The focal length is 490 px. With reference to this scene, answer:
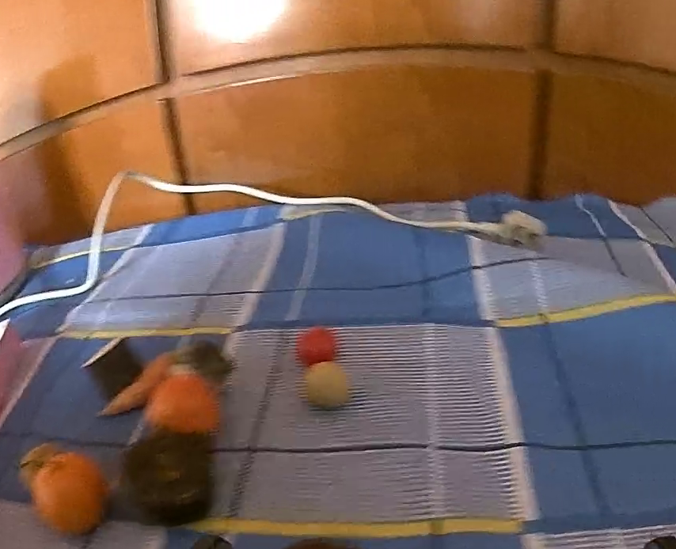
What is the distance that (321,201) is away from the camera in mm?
474

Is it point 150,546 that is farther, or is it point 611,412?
point 611,412

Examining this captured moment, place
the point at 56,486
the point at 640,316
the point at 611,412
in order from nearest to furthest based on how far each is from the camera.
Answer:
the point at 56,486 → the point at 611,412 → the point at 640,316

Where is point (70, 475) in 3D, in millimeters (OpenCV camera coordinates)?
(-133, 84, 195)

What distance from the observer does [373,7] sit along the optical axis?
0.433 meters

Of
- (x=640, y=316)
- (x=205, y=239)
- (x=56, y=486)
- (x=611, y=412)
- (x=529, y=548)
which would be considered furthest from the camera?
(x=205, y=239)

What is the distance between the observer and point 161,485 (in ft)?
0.636

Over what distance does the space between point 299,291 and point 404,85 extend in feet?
0.804

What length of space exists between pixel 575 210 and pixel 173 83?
1.489 feet

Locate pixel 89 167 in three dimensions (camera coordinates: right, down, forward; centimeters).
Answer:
(-31.1, -14.8, 54.5)

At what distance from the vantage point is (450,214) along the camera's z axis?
0.461 meters

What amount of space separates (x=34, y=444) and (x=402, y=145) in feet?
1.385

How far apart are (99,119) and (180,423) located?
44.5 cm

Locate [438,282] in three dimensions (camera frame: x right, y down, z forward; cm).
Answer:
(7.2, 0.5, 34.5)

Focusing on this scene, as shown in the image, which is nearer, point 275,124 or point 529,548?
point 529,548

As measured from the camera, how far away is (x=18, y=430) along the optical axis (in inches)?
10.69

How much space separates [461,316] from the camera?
0.317 m

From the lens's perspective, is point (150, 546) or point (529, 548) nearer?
point (529, 548)

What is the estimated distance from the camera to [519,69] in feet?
1.447

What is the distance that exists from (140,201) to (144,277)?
169 mm

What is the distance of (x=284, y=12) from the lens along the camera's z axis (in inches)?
17.45

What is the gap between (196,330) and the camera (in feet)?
1.127

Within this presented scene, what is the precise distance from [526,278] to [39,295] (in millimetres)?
446
